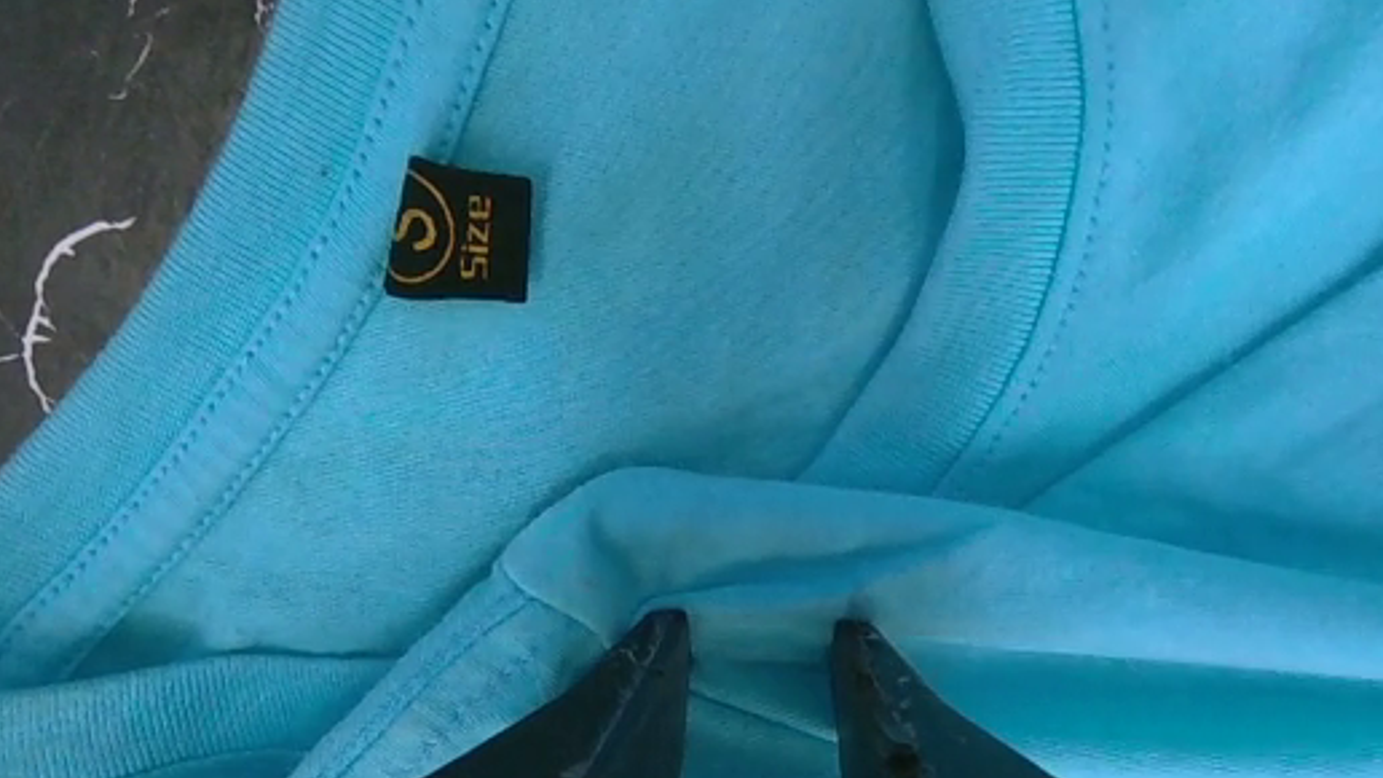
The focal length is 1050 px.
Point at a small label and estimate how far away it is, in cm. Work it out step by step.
Location: (459, 237)
Edges: (395, 227), (528, 235)
Size in pixels = sqrt((528 - 395)**2 + (235 - 227)**2) = 133 px
True size ~ 1.5 cm
Depth = focal length * true size / size in pixels = 1050 * 1.5 / 133 = 11.8 cm
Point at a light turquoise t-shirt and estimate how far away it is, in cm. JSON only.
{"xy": [1073, 277], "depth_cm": 13.1}
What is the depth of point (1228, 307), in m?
0.13
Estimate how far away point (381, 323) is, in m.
0.13
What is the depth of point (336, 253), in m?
0.12
